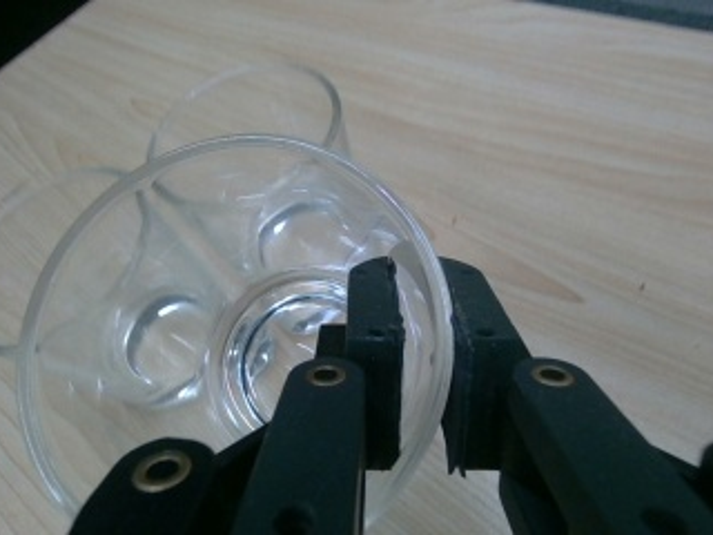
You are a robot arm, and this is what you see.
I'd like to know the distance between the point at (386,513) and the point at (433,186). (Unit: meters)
0.153 m

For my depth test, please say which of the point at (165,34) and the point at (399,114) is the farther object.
The point at (165,34)

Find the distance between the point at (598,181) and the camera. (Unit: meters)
0.228 m

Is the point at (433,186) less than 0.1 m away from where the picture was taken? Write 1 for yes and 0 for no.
0

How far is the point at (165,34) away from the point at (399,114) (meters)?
0.229 m

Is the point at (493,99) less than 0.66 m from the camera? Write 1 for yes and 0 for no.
1

